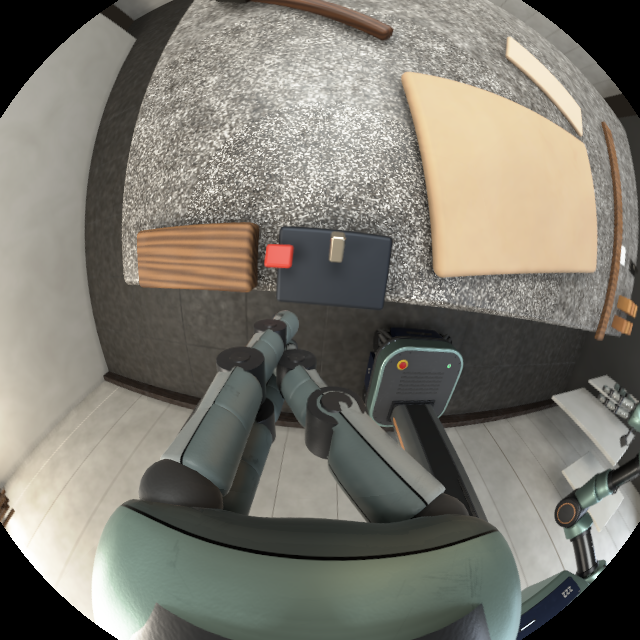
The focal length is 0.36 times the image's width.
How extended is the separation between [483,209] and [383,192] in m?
0.14

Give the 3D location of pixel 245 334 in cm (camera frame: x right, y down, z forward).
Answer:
(-38.8, 7.6, 114.4)

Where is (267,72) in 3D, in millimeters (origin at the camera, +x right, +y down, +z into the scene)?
(-78, -368, 187)

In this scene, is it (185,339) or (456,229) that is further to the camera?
(185,339)

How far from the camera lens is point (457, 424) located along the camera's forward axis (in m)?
1.26

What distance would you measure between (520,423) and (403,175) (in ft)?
6.69

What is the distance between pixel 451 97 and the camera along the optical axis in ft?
0.56

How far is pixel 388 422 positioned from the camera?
3.328 ft

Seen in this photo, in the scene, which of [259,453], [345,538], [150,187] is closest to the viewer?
[345,538]

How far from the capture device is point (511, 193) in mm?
213

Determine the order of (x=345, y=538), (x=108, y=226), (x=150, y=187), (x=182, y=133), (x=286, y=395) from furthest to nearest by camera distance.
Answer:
(x=108, y=226)
(x=150, y=187)
(x=182, y=133)
(x=286, y=395)
(x=345, y=538)

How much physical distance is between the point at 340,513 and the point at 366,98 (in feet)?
4.22

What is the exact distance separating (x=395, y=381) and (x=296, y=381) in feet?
3.08

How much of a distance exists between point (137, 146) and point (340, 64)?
13.98 inches

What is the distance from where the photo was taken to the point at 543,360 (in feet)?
3.86

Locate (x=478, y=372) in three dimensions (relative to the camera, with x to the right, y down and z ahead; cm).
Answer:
(102.7, 34.0, 120.2)

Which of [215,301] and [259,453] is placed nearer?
[259,453]

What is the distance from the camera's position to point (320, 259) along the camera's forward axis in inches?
9.69

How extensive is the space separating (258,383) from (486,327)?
1.43m

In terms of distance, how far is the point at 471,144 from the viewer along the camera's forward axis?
0.20 metres

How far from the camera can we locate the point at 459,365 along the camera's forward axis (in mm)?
899

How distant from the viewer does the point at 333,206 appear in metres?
0.27

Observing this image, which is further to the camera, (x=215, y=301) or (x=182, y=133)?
(x=215, y=301)
